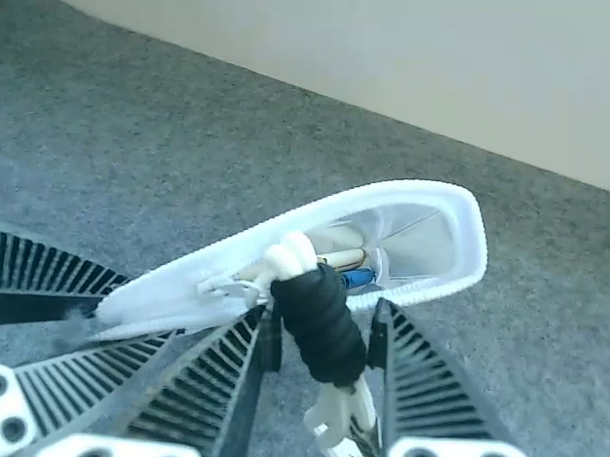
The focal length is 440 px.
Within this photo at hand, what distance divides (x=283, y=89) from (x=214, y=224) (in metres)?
0.204

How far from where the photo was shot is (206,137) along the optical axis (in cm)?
42.9

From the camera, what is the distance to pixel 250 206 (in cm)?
37.4

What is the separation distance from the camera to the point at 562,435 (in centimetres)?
26.3

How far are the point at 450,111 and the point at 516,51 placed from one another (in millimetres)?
79

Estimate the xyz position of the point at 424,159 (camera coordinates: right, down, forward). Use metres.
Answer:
(0.115, -0.066, 0.419)

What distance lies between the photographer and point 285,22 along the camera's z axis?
45.8 cm

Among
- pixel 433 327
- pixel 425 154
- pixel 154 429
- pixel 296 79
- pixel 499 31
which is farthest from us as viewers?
pixel 296 79

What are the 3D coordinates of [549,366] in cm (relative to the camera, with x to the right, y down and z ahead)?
(16.3, 9.2, 29.1)

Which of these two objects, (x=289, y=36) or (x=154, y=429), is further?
(x=289, y=36)

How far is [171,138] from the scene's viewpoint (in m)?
0.426

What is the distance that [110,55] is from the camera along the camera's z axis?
519 mm

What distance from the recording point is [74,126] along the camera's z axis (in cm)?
43.3

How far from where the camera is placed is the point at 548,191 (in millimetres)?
397

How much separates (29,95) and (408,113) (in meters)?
0.393

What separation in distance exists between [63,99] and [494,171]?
0.437 m

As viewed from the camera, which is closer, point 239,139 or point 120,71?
point 239,139
